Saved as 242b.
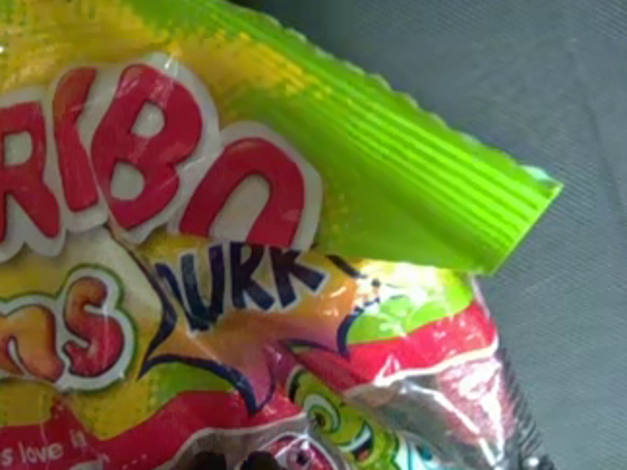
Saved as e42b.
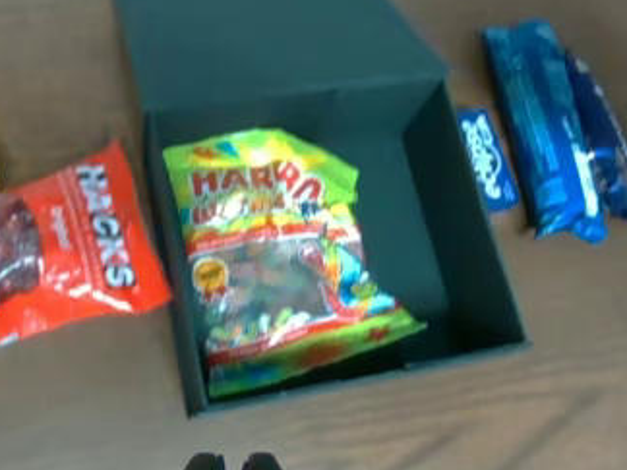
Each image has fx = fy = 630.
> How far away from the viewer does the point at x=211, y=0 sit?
46.3 cm
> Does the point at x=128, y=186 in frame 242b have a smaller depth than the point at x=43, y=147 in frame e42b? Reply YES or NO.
YES
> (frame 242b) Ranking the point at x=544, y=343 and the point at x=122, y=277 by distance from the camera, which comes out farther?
the point at x=544, y=343
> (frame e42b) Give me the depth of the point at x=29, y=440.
36.6 cm
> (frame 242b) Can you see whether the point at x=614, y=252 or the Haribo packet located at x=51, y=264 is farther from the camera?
the point at x=614, y=252
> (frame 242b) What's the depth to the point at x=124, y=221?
8.8 cm
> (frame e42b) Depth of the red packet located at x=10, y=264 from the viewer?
36.0 cm
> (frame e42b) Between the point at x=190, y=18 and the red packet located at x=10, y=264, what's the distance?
21.2 cm
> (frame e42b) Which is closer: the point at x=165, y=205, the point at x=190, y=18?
the point at x=165, y=205
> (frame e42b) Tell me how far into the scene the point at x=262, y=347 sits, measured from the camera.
39.5 cm
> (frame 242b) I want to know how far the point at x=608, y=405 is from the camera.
12.5 cm
